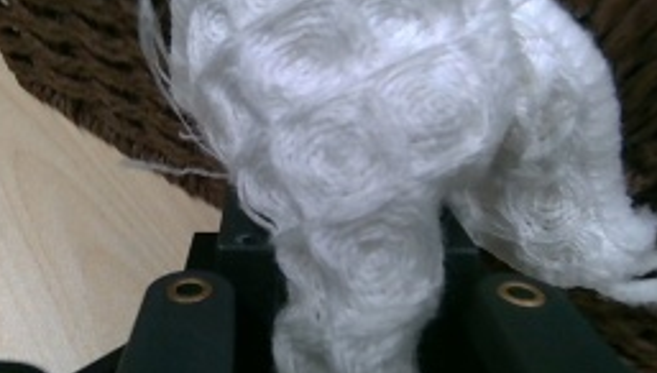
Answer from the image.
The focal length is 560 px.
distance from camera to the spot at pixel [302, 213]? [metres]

0.069 metres.

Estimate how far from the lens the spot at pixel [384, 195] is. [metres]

0.067 metres.

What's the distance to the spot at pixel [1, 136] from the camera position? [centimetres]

17.2 centimetres.

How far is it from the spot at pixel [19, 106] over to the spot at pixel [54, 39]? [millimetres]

47 millimetres.

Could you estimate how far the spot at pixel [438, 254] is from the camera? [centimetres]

7.4 centimetres.

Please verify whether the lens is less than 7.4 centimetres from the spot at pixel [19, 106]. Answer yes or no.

No.

